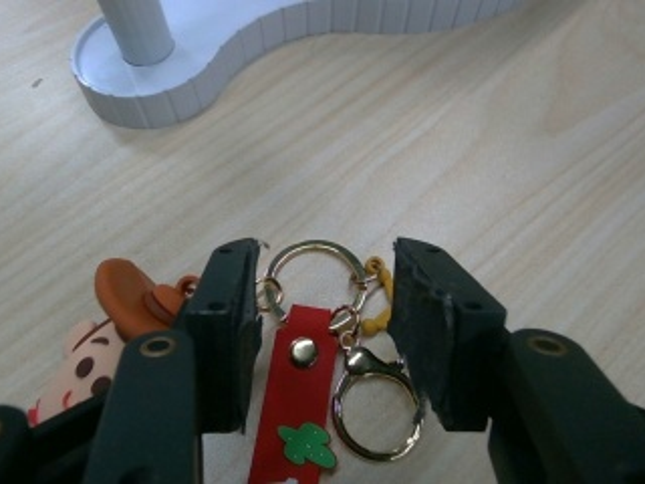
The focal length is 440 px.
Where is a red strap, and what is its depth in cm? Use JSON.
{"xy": [297, 386], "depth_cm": 11.1}
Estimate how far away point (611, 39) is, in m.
0.168
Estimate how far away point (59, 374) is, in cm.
9.3
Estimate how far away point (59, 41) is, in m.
0.190
